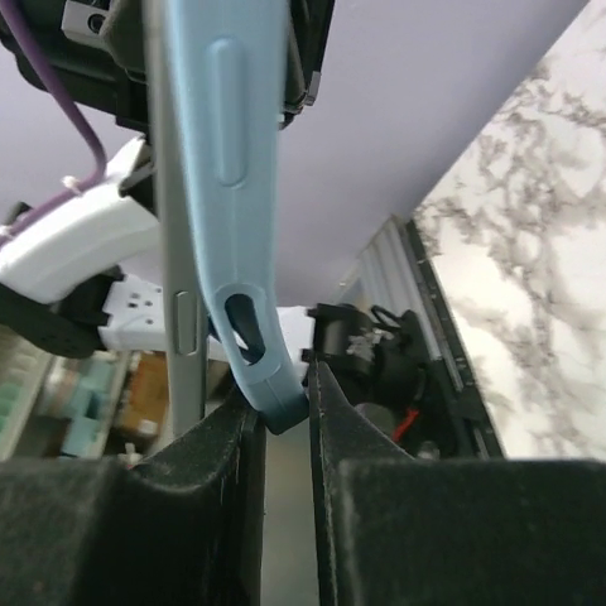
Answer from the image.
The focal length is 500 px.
Question: In the left-right direction, how far is the light blue phone case at (237, 191) from the fingers?
Answer: It's 0.6 cm to the left.

